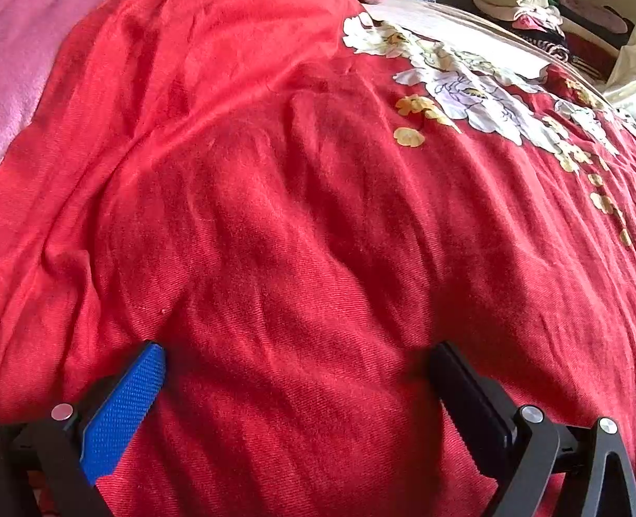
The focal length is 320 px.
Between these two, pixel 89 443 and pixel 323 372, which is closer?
pixel 89 443

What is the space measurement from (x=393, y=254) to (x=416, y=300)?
1.9 centimetres

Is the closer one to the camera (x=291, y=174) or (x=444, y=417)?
(x=444, y=417)

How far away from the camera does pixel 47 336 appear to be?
8.6 cm

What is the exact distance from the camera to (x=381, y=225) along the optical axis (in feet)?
0.41

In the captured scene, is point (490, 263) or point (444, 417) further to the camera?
point (490, 263)

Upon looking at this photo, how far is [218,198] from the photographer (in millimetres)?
127

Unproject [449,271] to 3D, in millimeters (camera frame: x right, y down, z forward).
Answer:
(48, 5, 111)

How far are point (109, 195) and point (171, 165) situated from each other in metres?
0.03

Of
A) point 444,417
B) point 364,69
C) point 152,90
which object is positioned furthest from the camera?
point 364,69

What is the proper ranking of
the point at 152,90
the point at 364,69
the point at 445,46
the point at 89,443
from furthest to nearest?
the point at 445,46 → the point at 364,69 → the point at 152,90 → the point at 89,443

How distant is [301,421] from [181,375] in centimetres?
3.8

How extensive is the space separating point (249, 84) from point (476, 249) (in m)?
0.17

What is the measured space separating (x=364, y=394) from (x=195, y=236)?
0.08 meters

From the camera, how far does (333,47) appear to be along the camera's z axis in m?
0.26

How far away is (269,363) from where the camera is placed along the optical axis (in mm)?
88

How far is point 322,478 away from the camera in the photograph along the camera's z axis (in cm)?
6.7

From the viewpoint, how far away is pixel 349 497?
65mm

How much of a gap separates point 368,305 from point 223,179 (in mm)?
82

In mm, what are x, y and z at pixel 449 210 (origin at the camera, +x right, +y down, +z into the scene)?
(55, -20, 125)

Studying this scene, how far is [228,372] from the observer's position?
0.279ft

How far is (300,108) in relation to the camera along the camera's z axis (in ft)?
0.57

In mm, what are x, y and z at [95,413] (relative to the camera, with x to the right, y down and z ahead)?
(-54, 38, 58)
